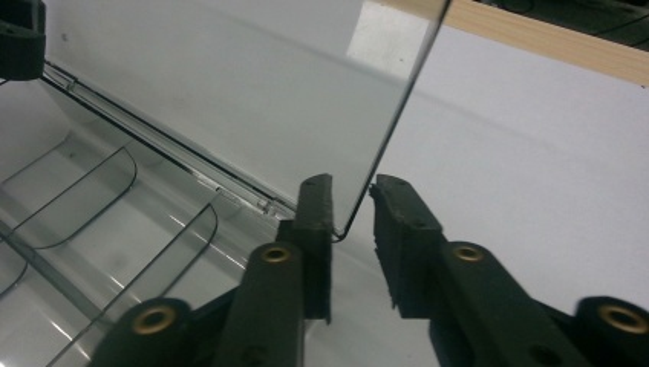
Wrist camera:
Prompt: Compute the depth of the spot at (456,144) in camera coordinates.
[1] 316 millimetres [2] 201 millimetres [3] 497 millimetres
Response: [2] 201 millimetres

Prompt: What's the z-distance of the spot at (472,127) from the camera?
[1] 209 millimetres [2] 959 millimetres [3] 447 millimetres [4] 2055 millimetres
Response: [1] 209 millimetres

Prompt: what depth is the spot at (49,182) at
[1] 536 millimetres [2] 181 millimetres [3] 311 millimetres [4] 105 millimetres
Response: [2] 181 millimetres

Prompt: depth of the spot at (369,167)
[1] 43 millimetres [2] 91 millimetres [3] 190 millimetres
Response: [3] 190 millimetres

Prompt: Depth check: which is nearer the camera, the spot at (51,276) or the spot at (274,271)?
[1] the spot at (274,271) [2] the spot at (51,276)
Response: [1] the spot at (274,271)

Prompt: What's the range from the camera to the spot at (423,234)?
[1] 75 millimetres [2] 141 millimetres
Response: [1] 75 millimetres

